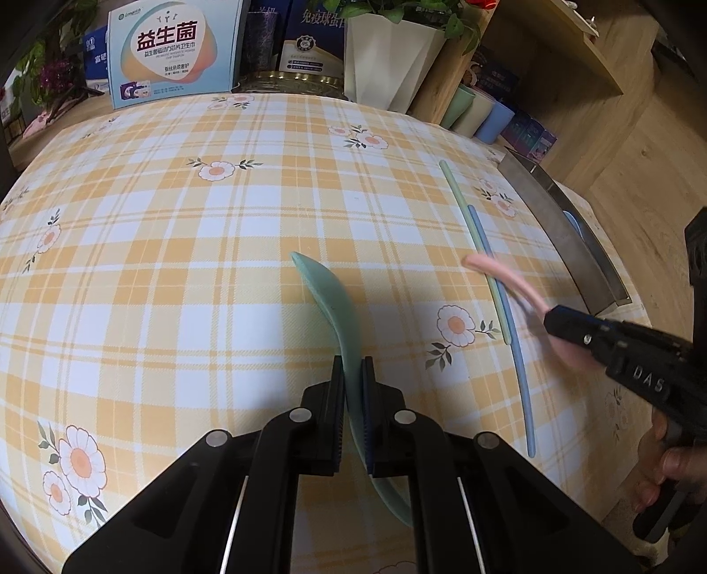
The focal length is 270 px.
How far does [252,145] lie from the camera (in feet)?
0.71

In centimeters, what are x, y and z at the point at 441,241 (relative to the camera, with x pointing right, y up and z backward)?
(7.1, 4.1, -20.5)

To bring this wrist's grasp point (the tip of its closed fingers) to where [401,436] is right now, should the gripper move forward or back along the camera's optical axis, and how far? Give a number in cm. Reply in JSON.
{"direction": "back", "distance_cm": 5.7}

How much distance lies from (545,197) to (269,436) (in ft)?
1.25

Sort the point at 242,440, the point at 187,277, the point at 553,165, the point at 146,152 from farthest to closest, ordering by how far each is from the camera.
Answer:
the point at 553,165 > the point at 146,152 > the point at 187,277 > the point at 242,440

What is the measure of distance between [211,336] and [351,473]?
0.311ft

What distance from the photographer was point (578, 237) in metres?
0.23

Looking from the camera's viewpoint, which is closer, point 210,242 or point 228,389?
point 228,389

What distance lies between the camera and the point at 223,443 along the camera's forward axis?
0.211 feet

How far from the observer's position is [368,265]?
17.2 cm

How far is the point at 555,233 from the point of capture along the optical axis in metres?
0.27

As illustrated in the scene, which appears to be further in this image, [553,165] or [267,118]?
[553,165]

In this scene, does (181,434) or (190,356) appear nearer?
(181,434)

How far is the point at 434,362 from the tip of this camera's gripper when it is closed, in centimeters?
5.1

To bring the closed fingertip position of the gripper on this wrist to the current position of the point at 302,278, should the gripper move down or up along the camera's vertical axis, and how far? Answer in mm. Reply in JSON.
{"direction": "up", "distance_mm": 43}

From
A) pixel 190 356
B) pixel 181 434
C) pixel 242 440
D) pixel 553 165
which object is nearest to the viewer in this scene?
pixel 242 440

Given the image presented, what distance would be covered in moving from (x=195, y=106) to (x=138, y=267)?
27.1 centimetres

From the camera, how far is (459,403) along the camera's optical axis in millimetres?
137

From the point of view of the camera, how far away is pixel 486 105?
15.42 inches

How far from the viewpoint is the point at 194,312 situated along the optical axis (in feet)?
0.41

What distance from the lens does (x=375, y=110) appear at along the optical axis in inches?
13.51

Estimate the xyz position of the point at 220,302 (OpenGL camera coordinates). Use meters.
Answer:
(-0.070, -0.005, -0.133)

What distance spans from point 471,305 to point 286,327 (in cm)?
12.5

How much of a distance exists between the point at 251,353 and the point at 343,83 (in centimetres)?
59.2

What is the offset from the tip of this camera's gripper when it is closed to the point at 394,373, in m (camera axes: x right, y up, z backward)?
(0.023, -0.007, -0.007)

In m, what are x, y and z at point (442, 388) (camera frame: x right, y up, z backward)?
(0.051, -0.053, -0.139)

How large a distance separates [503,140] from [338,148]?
0.61 m
